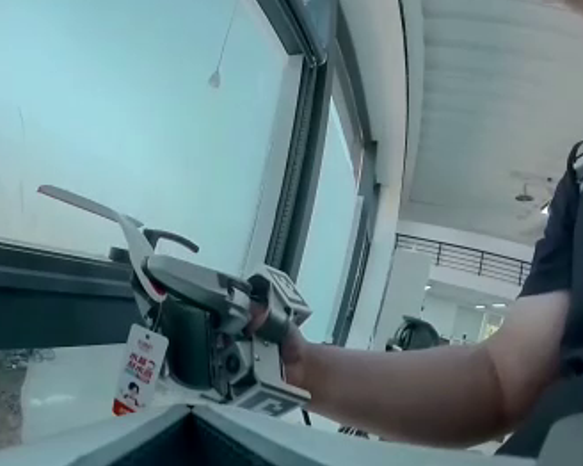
**Looking at this photo, what's the depth of the surface at (258, 123)? Round it.**
roughly 27 inches

**For this image, determine the depth of the surface at (212, 43). Round it.**
roughly 19 inches

**how far apart the surface at (399, 159) and the surface at (64, 130)
Round it.**
roughly 115 inches

**what depth is the surface at (0, 100) at
Round it.**
roughly 6 inches

**Can you tell if the surface at (384, 322) is closer to the camera than the surface at (64, 130)?**
no

**What distance is the surface at (399, 159) from the camera at? Round it.**
roughly 109 inches

**In this picture, how far from the camera is the surface at (370, 322)? Round it.**
roughly 122 inches

